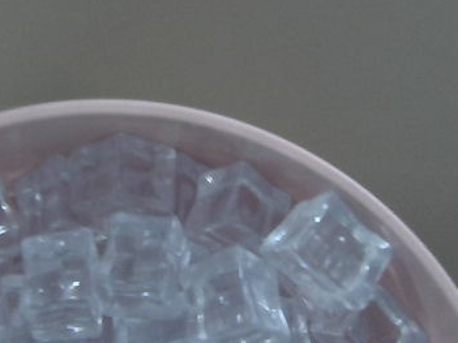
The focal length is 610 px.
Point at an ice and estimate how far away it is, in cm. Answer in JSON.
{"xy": [322, 248], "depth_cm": 15.4}
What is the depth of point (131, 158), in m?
0.174
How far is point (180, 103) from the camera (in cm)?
24.5
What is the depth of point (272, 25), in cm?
24.8
